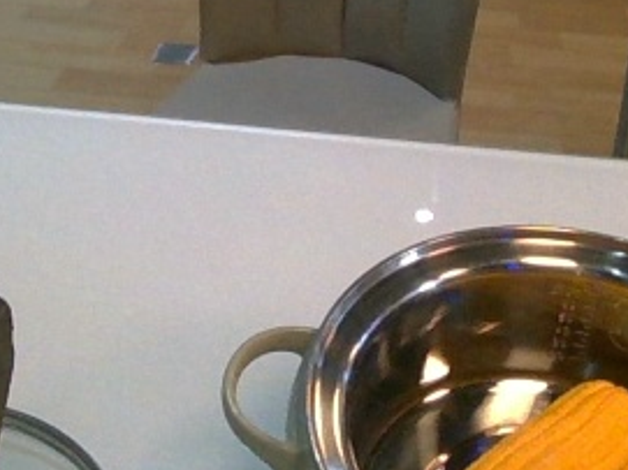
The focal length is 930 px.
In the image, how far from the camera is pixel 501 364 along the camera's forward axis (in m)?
0.478

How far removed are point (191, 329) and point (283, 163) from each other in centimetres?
21.7

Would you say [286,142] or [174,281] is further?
[286,142]

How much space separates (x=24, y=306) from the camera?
63.9 cm

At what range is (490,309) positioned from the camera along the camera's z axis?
46.6cm

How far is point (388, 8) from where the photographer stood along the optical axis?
1.520 m

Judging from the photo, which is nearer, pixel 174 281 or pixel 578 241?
pixel 578 241

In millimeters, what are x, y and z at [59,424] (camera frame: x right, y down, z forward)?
(-149, 110, 552)

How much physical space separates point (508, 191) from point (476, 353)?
12.70 inches

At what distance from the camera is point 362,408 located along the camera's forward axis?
1.387 feet

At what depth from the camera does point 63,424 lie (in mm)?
552

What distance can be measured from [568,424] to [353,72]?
1169mm

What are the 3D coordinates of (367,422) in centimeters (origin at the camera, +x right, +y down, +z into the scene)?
(2.4, 8.3, 42.7)

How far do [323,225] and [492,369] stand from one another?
270mm

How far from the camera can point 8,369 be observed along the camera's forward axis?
10.3cm

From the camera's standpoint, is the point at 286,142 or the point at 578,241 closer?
the point at 578,241

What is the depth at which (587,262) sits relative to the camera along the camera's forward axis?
466 mm

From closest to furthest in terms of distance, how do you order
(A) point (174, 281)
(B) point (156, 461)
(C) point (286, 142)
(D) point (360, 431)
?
(D) point (360, 431) → (B) point (156, 461) → (A) point (174, 281) → (C) point (286, 142)

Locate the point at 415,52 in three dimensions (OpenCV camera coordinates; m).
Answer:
(0.168, -0.304, 1.513)

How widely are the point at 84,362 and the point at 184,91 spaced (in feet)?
3.121

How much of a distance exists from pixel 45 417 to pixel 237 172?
289 mm

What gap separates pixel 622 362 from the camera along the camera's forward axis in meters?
0.473

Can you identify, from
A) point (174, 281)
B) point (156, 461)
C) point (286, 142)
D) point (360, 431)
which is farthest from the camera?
point (286, 142)
